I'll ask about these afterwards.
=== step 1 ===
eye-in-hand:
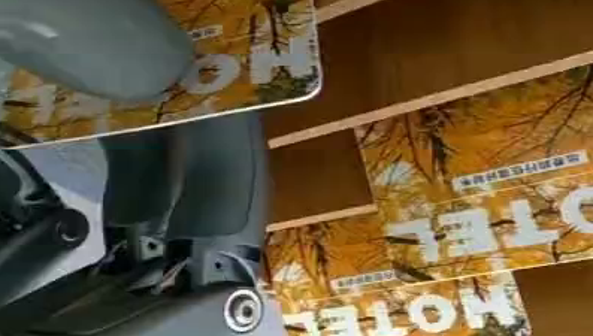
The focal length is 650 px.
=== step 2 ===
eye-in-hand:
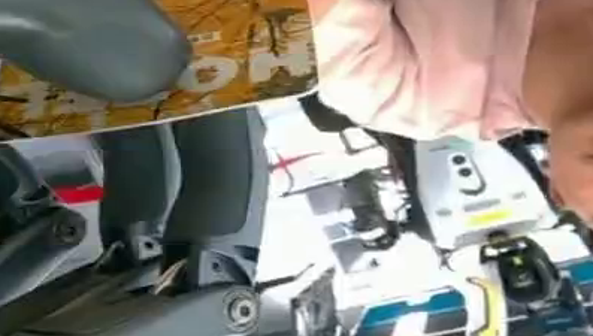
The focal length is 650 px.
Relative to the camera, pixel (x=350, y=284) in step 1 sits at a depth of 16.7 cm.
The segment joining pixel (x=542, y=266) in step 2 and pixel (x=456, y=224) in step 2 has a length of 15.7 cm.
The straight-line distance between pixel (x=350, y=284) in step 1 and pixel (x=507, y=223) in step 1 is 4.2 cm.
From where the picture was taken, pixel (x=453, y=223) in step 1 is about 14.5 cm away.
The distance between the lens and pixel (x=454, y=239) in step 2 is 110.1 cm.
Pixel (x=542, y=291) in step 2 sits 113.2 cm from the camera.
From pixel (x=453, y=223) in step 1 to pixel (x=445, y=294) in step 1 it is 2.6 cm.
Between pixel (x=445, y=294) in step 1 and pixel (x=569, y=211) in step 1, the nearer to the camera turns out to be pixel (x=569, y=211) in step 1.
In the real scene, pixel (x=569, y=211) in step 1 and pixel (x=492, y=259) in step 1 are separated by 1.7 cm, point to point.
